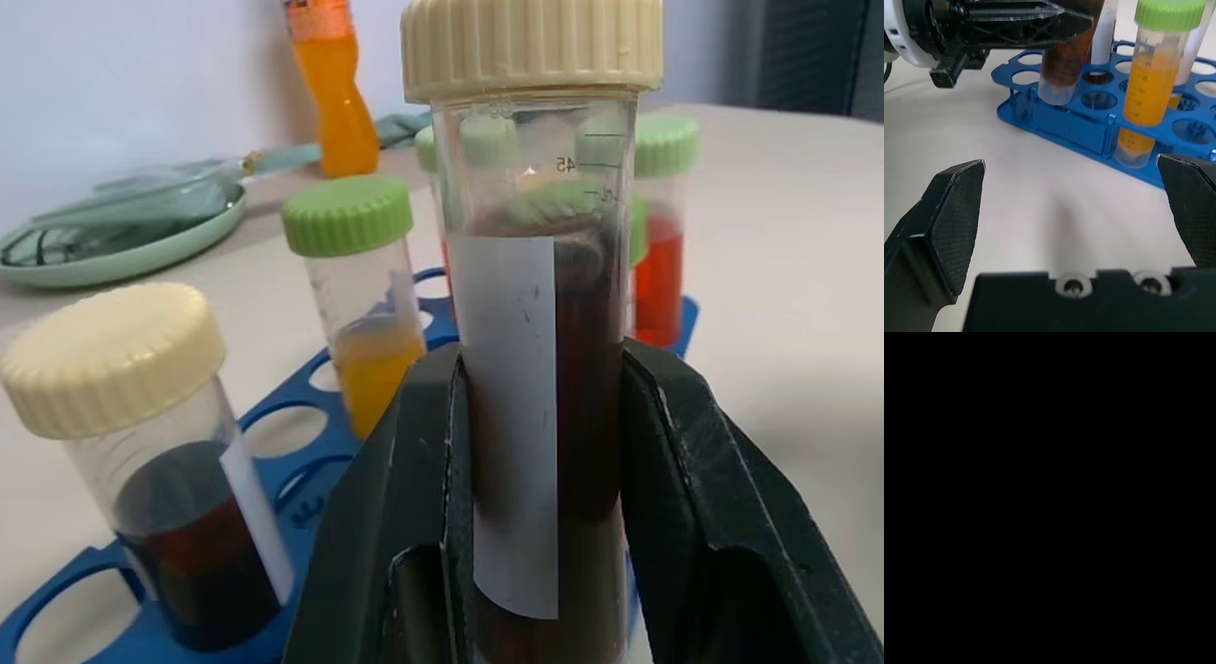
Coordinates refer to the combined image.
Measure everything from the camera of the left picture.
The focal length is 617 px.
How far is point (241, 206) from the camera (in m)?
0.545
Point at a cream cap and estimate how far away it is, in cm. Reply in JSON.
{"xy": [531, 34], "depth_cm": 6.8}
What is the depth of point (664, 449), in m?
0.068
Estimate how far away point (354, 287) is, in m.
0.180
